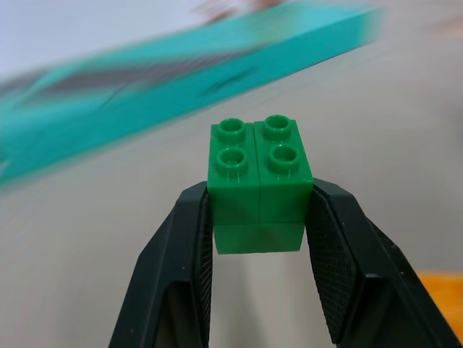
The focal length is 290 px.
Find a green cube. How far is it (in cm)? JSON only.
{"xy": [285, 175], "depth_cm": 8.6}
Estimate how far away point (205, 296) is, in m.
0.068
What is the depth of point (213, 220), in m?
0.094
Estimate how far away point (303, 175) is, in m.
0.085
